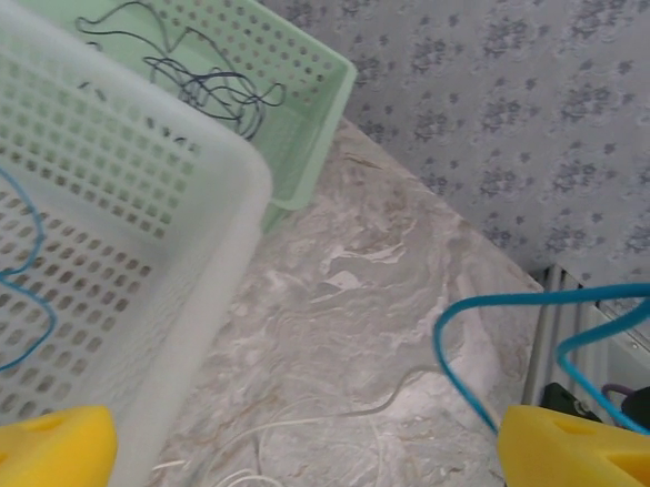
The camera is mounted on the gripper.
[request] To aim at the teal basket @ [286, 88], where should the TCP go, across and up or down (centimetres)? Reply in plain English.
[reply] To aim the arm at the teal basket @ [286, 88], jog it 2.2 centimetres left and 4.3 centimetres up.
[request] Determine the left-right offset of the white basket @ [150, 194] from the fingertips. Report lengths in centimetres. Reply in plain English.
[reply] The left-right offset of the white basket @ [150, 194] with respect to the end effector is 10.2 centimetres left.
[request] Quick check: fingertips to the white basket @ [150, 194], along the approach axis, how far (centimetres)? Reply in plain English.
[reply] The remaining forward travel before the fingers are even with the white basket @ [150, 194] is 21.0 centimetres.
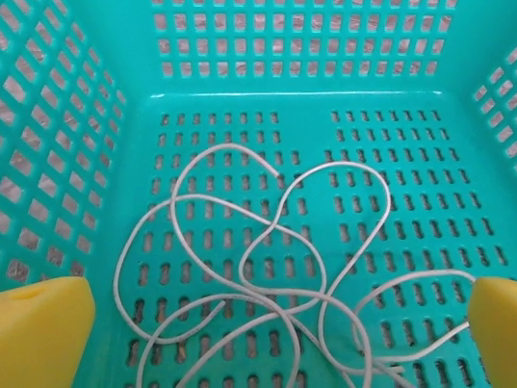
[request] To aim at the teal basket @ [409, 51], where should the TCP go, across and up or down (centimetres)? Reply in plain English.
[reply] To aim the arm at the teal basket @ [409, 51], jog it 10.6 centimetres right and 1.8 centimetres up.
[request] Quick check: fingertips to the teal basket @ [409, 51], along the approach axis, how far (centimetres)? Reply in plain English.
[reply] The remaining forward travel before the fingers are even with the teal basket @ [409, 51] is 24.6 centimetres.
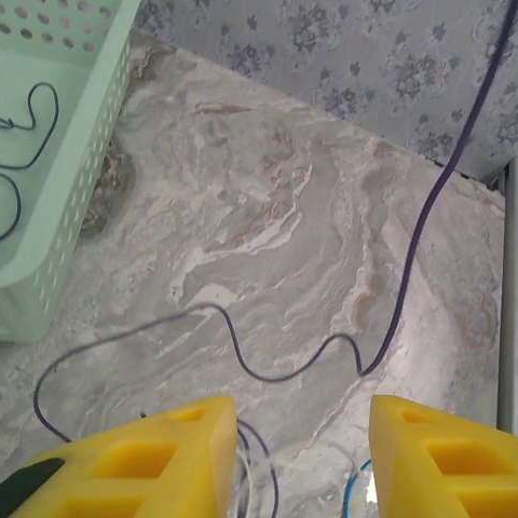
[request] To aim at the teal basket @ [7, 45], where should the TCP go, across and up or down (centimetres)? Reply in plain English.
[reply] To aim the arm at the teal basket @ [7, 45], jog it 22.8 centimetres left and 8.1 centimetres up.
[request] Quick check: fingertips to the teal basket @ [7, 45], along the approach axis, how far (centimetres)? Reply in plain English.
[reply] The remaining forward travel before the fingers are even with the teal basket @ [7, 45] is 29.1 centimetres.
